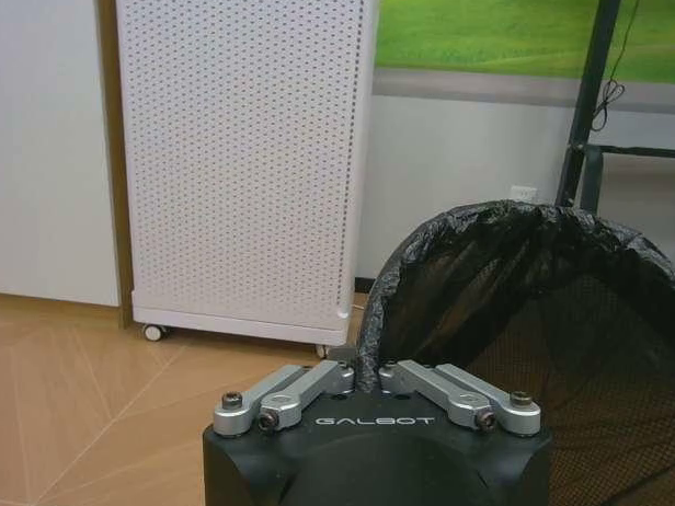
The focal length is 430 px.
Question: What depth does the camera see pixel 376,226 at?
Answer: 1.536 m

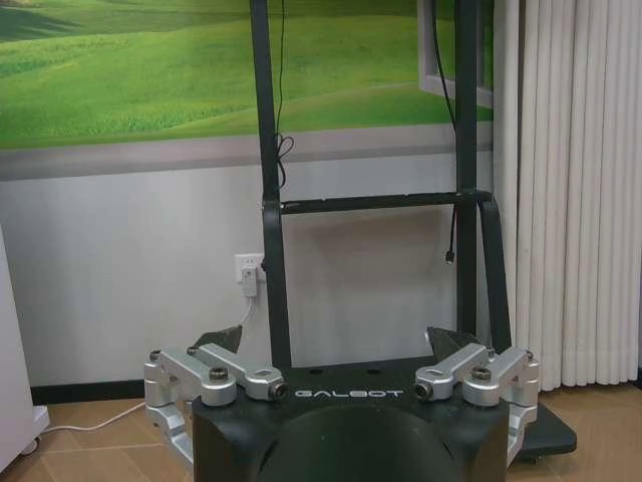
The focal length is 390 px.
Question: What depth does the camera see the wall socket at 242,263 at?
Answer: 1.179 m

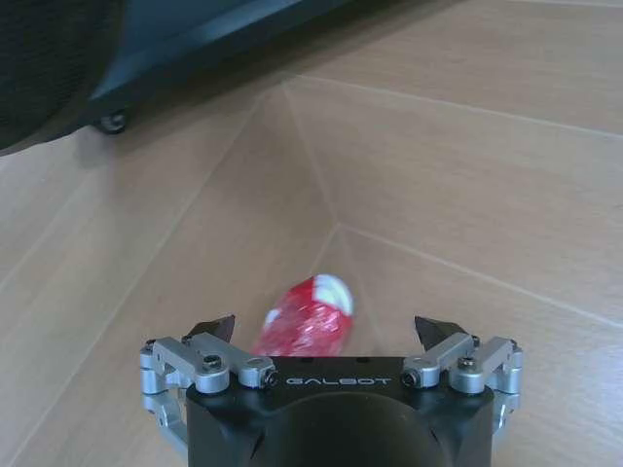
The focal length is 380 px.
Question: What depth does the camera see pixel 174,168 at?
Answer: 0.385 m

